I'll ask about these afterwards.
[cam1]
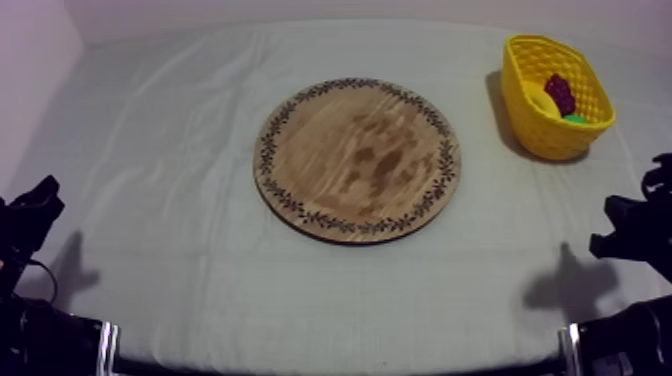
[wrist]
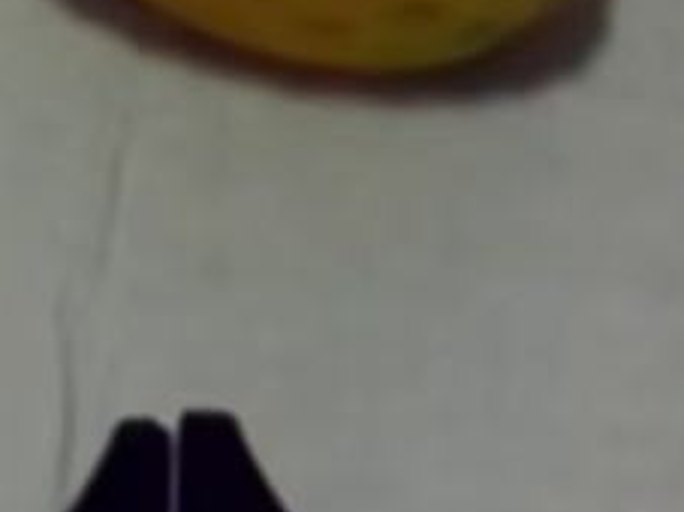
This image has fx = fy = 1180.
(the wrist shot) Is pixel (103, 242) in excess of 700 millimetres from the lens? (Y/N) N
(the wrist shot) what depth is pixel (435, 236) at 300 millimetres
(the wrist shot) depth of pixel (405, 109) 316 millimetres
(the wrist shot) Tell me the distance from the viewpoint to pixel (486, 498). 269 millimetres
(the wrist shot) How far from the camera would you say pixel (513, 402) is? 282 millimetres
